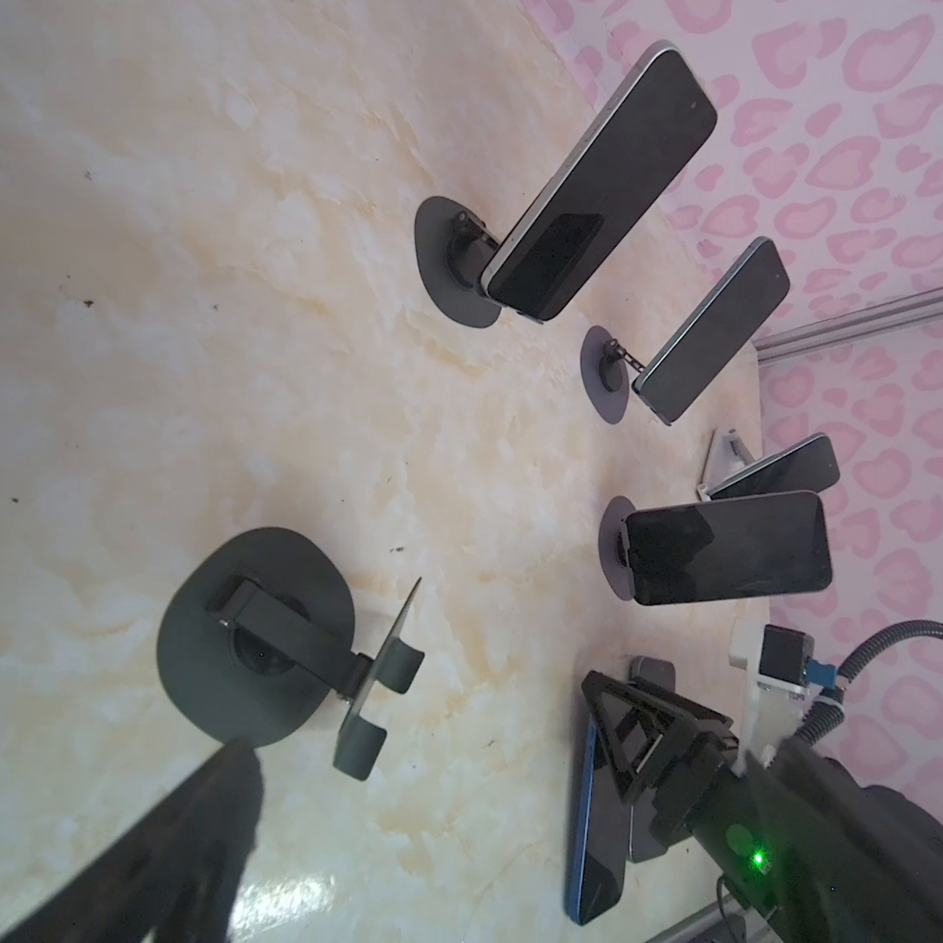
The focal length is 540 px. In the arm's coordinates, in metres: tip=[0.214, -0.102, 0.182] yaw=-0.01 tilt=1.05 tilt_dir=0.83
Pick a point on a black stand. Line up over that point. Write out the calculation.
Black stand: pixel (452, 239)
Spot straight below the gripper: (147, 683)
Gap right in the image ≈ 0.144 m
Gap up in the image ≈ 0.250 m
Image right, in the arm's axes = (cos(yaw), sin(yaw)) = (cos(-0.01), sin(-0.01)) = (1.000, -0.010)
Image up, in the arm's axes = (-sin(yaw), cos(yaw)) = (0.010, 1.000)
Move = gap right · image right + gap up · image up = 0.144 · (1.000, -0.010) + 0.250 · (0.010, 1.000) = (0.146, 0.249) m
Goal = tip + move = (0.214, -0.102) + (0.146, 0.249) = (0.360, 0.147) m
Distance to move = √(0.146² + 0.249²) = 0.289 m
Lined up before the move (within 0.02 m)? 0.289 ≥ 0.02, so no
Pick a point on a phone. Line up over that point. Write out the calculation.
Phone: pixel (650, 129)
Spot straight below the gripper: (147, 683)
Gap right in the image ≈ 0.150 m
Gap up in the image ≈ 0.251 m
Image right, in the arm's axes = (cos(yaw), sin(yaw)) = (cos(-0.01), sin(-0.01)) = (1.000, -0.010)
Image up, in the arm's axes = (-sin(yaw), cos(yaw)) = (0.010, 1.000)
Move = gap right · image right + gap up · image up = 0.150 · (1.000, -0.010) + 0.251 · (0.010, 1.000) = (0.153, 0.249) m
Goal = tip + move = (0.214, -0.102) + (0.153, 0.249) = (0.367, 0.147) m
Distance to move = √(0.153² + 0.249²) = 0.292 m
Lined up before the move (within 0.02 m)? 0.292 ≥ 0.02, so no
